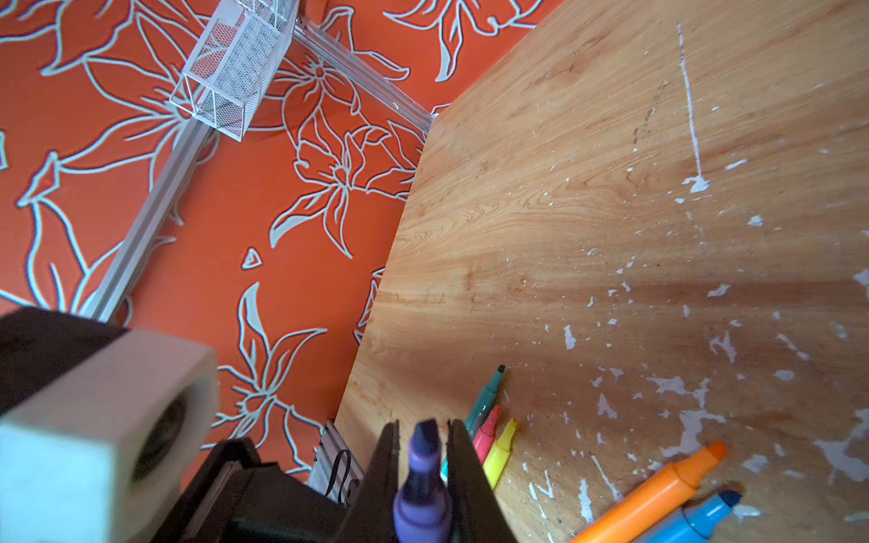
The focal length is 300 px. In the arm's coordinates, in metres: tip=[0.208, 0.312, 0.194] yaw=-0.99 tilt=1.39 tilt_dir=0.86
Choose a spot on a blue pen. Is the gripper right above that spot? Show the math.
Blue pen: pixel (689, 525)
Going straight down, the gripper lands at: (421, 436)
Error right in the image: about -0.005 m, ignoring height (the point only appears right of the landing spot because of the viewpoint)
Error up in the image: about -0.013 m
Image right, in the arm's axes = (cos(yaw), sin(yaw)) = (cos(-0.99), sin(-0.99)) = (0.549, -0.836)
Image up, in the arm's axes = (-sin(yaw), cos(yaw)) = (0.836, 0.549)
Move = error right * image right + error up * image up = -0.005 * (0.549, -0.836) + (-0.013) * (0.836, 0.549) = (-0.014, -0.003) m
Target = tip + move = (0.208, 0.312) + (-0.014, -0.003) = (0.194, 0.309) m
Distance to move = sqrt((-0.014)^2 + (-0.003)^2) = 0.014 m
Lined up (within 0.02 m)? 0.014 < 0.02, so yes
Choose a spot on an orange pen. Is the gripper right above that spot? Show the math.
Orange pen: pixel (671, 487)
Going straight down, the gripper lands at: (421, 436)
Error right in the image: about -0.006 m, ignoring height (the point only appears right of the landing spot because of the viewpoint)
Error up in the image: about 0.002 m
Image right, in the arm's axes = (cos(yaw), sin(yaw)) = (cos(-0.99), sin(-0.99)) = (0.549, -0.836)
Image up, in the arm's axes = (-sin(yaw), cos(yaw)) = (0.836, 0.549)
Move = error right * image right + error up * image up = -0.006 * (0.549, -0.836) + 0.002 * (0.836, 0.549) = (-0.002, 0.006) m
Target = tip + move = (0.208, 0.312) + (-0.002, 0.006) = (0.206, 0.318) m
Distance to move = sqrt((-0.002)^2 + 0.006^2) = 0.006 m
Lined up (within 0.02 m)? 0.006 < 0.02, so yes
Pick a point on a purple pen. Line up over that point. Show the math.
Purple pen: pixel (421, 507)
Going straight down, the gripper lands at: (421, 436)
Error right in the image: about 0.022 m
Error up in the image: about -0.020 m
Image right, in the arm's axes = (cos(yaw), sin(yaw)) = (cos(-0.99), sin(-0.99)) = (0.549, -0.836)
Image up, in the arm's axes = (-sin(yaw), cos(yaw)) = (0.836, 0.549)
Move = error right * image right + error up * image up = 0.022 * (0.549, -0.836) + (-0.020) * (0.836, 0.549) = (-0.005, -0.029) m
Target = tip + move = (0.208, 0.312) + (-0.005, -0.029) = (0.203, 0.283) m
Distance to move = sqrt((-0.005)^2 + (-0.029)^2) = 0.029 m
Lined up before moving (within 0.02 m)? 0.029 >= 0.02, so no
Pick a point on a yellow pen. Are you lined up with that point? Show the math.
Yellow pen: pixel (496, 460)
Going straight down, the gripper lands at: (421, 436)
Error right in the image: about -0.129 m, ignoring height (the point only appears right of the landing spot because of the viewpoint)
Error up in the image: about 0.038 m, ignoring height (the point only appears below the landing spot because of the viewpoint)
Image right, in the arm's axes = (cos(yaw), sin(yaw)) = (cos(-0.99), sin(-0.99)) = (0.549, -0.836)
Image up, in the arm's axes = (-sin(yaw), cos(yaw)) = (0.836, 0.549)
Move = error right * image right + error up * image up = -0.129 * (0.549, -0.836) + 0.038 * (0.836, 0.549) = (-0.039, 0.129) m
Target = tip + move = (0.208, 0.312) + (-0.039, 0.129) = (0.169, 0.441) m
Distance to move = sqrt((-0.039)^2 + 0.129^2) = 0.135 m
Lined up (within 0.02 m)? 0.135 >= 0.02, so no
